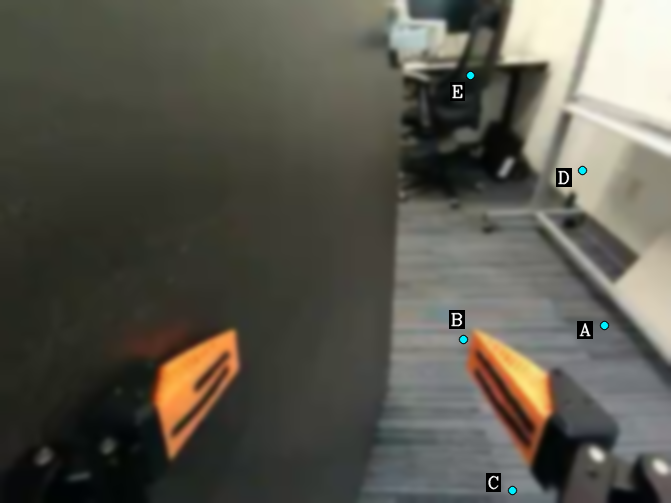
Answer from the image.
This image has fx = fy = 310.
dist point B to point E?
59 inches
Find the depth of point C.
30 inches
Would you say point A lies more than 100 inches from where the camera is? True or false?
false
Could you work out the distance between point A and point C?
32 inches
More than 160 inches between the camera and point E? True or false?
false
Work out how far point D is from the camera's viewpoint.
70 inches
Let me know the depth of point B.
47 inches
